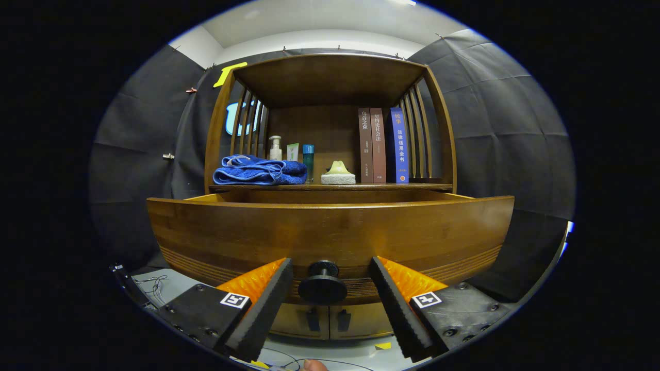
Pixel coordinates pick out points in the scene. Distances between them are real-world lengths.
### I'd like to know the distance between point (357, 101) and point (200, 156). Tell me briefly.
My estimate is 108 centimetres.

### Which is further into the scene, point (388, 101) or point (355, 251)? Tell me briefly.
I'd go with point (388, 101).

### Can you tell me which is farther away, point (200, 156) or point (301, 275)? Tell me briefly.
That would be point (200, 156).

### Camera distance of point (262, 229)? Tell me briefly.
Its depth is about 13 centimetres.

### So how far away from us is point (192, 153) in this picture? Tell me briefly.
About 87 centimetres.

